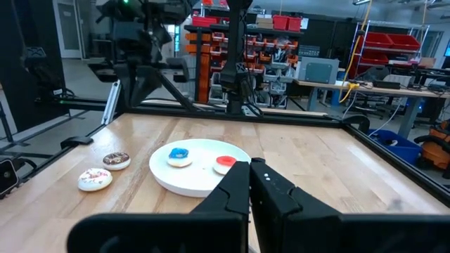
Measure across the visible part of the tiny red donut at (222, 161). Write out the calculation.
Real size ≈ 3.7 cm
Opposite edges: (216, 161), (235, 161)
Size in pixels = 235 − 216 = 19 px
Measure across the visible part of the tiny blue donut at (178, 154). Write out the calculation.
Real size ≈ 3.5 cm
Opposite edges: (170, 153), (188, 153)
Size in pixels = 188 − 170 = 18 px
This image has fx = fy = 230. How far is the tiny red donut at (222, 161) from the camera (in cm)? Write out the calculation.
Distance = focal length × real size / size in pixels = 230 × 3.7 / 19 = 44.8 cm
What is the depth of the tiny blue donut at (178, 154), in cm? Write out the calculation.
Distance = focal length × real size / size in pixels = 230 × 3.5 / 18 = 44.7 cm
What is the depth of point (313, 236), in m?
0.044
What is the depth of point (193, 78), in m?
2.446
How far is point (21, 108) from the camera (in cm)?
193.2
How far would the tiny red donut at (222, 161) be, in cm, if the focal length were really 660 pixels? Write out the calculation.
Distance = focal length × real size / size in pixels = 660 × 3.7 / 19 = 128.5 cm
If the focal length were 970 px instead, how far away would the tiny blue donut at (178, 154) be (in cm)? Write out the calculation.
Distance = focal length × real size / size in pixels = 970 × 3.5 / 18 = 188.6 cm
